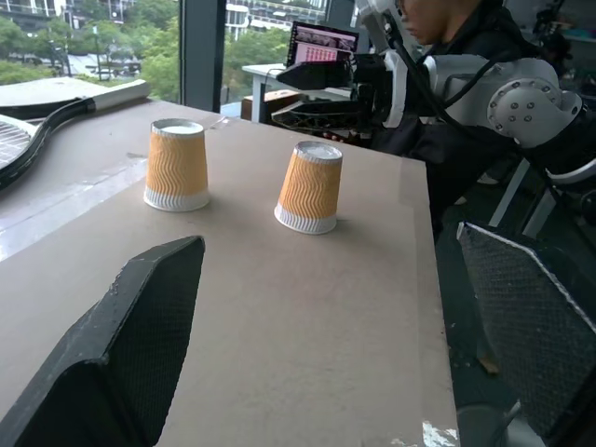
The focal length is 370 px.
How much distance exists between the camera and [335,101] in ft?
1.155

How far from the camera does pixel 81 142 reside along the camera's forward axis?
496 mm

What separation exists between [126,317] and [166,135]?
1.122 feet

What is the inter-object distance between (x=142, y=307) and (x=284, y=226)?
34.6cm

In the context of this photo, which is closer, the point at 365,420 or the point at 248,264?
the point at 365,420

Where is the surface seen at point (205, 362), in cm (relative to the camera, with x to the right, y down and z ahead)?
(-6.1, 9.3, 24.5)

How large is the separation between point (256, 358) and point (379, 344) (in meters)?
0.098

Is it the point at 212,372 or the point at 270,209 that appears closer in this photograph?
the point at 212,372

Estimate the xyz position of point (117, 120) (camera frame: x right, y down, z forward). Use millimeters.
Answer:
(-293, -168, 595)

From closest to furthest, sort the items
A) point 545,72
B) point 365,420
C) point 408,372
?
point 365,420
point 408,372
point 545,72

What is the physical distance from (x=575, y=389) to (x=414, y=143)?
31.80 inches

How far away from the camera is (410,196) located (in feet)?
1.731

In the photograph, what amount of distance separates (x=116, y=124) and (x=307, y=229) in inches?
14.98

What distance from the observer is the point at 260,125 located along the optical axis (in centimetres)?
70.9

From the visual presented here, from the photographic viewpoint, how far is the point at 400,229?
0.442 metres

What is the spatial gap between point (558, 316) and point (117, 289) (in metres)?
0.081

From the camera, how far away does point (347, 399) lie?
0.241 meters

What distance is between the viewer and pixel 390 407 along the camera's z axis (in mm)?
241

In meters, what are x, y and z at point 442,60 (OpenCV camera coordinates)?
(0.127, -0.143, 0.318)

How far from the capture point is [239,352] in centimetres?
25.7

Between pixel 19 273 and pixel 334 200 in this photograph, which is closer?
pixel 19 273

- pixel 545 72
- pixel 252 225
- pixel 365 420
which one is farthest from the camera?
pixel 252 225

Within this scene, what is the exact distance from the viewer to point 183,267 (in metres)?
0.085
